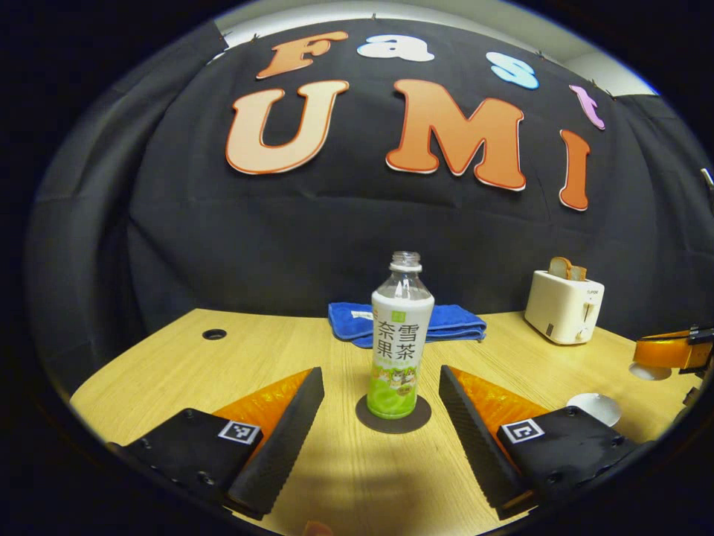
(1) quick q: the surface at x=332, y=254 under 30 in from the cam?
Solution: yes
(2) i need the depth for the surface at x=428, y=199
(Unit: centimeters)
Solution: 44.4 cm
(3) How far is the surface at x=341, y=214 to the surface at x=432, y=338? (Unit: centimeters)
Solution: 31.5 cm
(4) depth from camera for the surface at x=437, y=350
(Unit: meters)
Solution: 0.348 m
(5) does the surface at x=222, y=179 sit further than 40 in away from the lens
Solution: no
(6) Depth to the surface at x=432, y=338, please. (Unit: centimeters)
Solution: 38.6 cm
